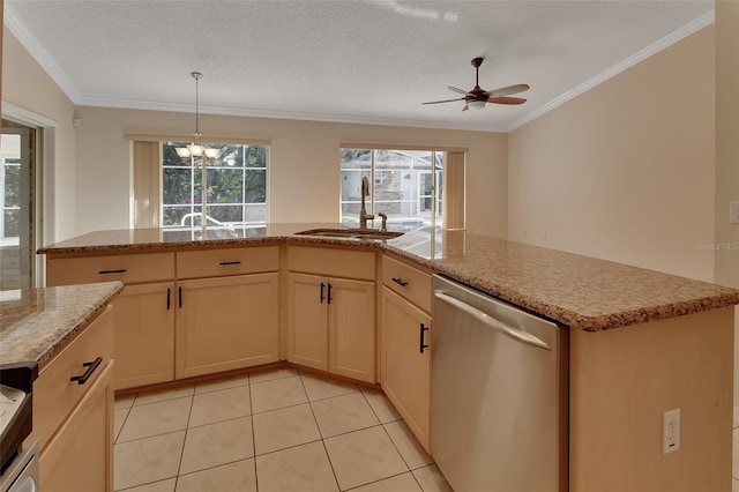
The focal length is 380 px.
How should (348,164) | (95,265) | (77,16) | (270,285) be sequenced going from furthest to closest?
(348,164)
(77,16)
(270,285)
(95,265)

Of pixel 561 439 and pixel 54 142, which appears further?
pixel 54 142

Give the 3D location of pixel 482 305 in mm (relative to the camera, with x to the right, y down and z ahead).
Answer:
(335, 177, 1127)

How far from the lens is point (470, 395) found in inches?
47.1

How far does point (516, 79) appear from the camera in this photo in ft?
14.5

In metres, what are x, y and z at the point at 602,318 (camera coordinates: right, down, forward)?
(0.48, 0.15, 0.79)

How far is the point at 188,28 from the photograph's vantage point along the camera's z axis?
3131mm

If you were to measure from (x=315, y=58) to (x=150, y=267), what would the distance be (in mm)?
2717

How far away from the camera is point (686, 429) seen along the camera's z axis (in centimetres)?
93

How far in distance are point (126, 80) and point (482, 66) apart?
12.9 feet

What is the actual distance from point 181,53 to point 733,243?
4382 millimetres

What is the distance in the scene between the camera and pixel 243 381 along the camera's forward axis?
2.29 meters

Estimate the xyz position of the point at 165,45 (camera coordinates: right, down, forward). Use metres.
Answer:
(-1.84, -1.81, 3.41)

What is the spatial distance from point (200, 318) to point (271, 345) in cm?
46

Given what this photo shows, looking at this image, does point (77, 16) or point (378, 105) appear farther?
point (378, 105)

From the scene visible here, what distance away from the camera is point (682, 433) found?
3.03 feet

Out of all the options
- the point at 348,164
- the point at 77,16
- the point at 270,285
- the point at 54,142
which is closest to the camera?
the point at 270,285

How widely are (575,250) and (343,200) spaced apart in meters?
3.44

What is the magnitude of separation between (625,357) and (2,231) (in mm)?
4518

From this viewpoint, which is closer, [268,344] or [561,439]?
[561,439]

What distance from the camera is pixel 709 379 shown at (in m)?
0.94

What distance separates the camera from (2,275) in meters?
3.37

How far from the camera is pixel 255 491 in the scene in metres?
1.44
